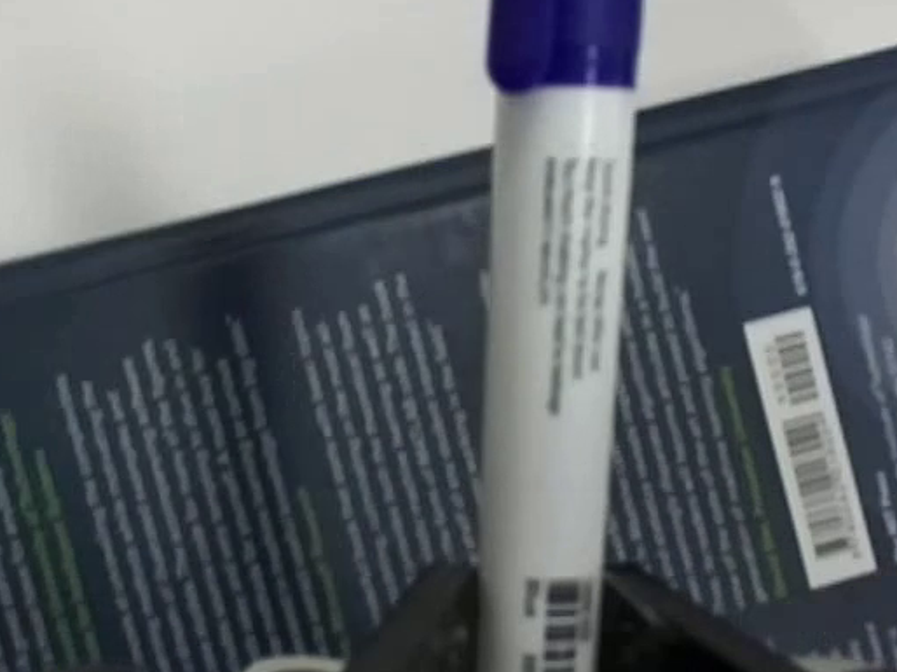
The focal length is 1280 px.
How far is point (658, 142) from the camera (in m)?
0.250
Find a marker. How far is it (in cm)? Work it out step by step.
Position in the image: (552, 323)
Edge pixels: (486, 355), (618, 363)
Span in pixels = sqrt((618 - 486)^2 + (363 - 355)^2) = 132 px
True span ≈ 1.5 cm
Depth = focal length * true span / span in pixels = 1280 * 1.5 / 132 = 14.5 cm
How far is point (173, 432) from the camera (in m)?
0.238
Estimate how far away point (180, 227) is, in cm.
24.3
